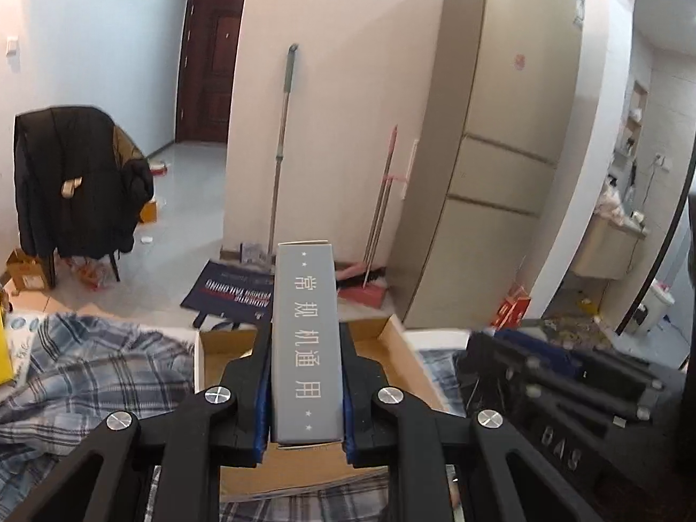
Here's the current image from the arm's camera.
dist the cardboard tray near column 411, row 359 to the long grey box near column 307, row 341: 0.308 m
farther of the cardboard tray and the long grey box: the cardboard tray
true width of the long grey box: 0.019 m
